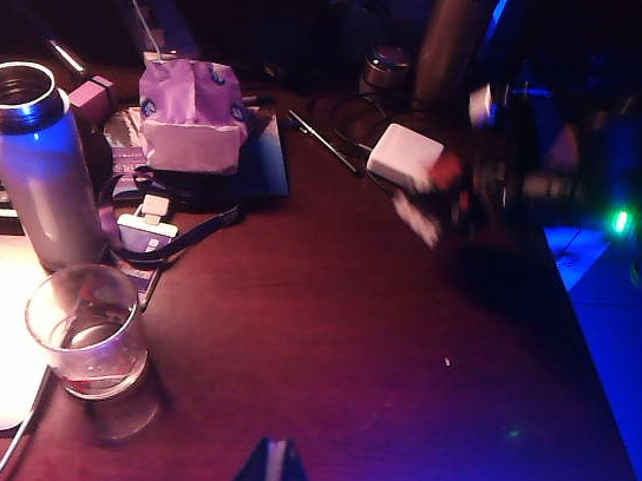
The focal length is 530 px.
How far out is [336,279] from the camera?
570 mm

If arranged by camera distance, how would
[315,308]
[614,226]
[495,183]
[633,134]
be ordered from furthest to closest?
[315,308]
[495,183]
[614,226]
[633,134]

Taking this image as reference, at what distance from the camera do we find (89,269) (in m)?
0.441

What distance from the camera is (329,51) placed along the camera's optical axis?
813 mm

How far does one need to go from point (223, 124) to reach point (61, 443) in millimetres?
338

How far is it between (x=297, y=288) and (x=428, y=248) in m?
0.164

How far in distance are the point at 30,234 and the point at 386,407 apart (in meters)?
0.357

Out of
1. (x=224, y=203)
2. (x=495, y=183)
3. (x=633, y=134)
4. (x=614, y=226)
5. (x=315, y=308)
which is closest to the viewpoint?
(x=633, y=134)

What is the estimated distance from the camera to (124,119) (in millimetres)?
660

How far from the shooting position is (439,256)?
0.609 metres

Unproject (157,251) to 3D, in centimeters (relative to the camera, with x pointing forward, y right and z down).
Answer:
(54.8, -16.6, 1.1)

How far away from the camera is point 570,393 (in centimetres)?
52.3

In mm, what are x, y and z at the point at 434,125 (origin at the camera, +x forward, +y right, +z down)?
(755, 161, -163)

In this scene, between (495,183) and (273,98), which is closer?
(495,183)

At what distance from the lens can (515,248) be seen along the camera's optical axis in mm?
633

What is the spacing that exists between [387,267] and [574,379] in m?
0.215

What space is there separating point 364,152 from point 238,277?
9.90 inches

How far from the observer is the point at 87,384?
43.2cm

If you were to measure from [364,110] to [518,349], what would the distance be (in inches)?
15.32

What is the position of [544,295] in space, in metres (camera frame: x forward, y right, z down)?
(0.594, 0.248, 0.061)

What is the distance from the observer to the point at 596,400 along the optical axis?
522 mm

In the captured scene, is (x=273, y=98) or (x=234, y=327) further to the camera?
(x=273, y=98)

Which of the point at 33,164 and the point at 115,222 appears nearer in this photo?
the point at 33,164
